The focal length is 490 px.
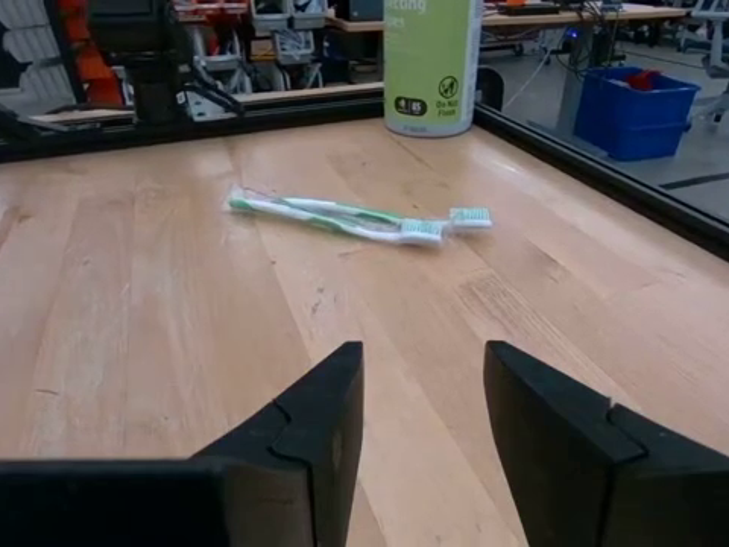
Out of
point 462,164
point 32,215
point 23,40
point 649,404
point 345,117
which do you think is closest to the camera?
point 649,404

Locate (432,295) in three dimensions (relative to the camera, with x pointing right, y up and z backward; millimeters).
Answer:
(43, -14, -314)

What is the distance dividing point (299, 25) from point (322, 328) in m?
1.862

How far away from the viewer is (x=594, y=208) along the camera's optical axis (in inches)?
16.29

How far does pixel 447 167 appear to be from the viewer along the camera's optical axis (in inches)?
19.34

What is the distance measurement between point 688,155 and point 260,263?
121.36 inches

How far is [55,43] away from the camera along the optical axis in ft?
6.772

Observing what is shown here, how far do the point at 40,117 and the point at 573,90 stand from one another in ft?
9.325

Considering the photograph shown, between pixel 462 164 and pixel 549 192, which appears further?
pixel 462 164

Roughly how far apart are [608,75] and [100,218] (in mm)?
2953

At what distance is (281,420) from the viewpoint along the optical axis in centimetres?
6.8

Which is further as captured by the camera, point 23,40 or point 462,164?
point 23,40

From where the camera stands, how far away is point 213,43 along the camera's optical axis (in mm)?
1929

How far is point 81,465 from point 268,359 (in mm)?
237

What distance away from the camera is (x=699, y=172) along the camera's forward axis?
249.1 cm

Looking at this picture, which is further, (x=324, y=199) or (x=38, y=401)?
(x=324, y=199)

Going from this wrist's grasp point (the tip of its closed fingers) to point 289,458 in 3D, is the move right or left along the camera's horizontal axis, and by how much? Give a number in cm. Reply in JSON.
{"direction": "left", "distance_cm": 2.2}

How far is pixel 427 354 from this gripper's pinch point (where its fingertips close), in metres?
0.164

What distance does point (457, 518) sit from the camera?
7.53 inches

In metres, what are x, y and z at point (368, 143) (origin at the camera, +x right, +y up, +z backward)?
(0.004, 0.146, -0.554)

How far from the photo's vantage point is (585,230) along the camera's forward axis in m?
0.381

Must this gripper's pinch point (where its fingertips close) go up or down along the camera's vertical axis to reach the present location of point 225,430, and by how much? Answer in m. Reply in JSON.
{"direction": "down", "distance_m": 0.054}

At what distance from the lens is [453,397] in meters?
0.244

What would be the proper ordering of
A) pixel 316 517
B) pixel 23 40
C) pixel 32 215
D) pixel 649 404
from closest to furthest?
pixel 316 517 < pixel 649 404 < pixel 32 215 < pixel 23 40

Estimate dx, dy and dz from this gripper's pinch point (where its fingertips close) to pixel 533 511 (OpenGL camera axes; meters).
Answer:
(0.015, -0.020, 0.029)

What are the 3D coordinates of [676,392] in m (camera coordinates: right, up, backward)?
(0.158, -0.060, -0.243)

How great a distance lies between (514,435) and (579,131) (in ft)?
10.098
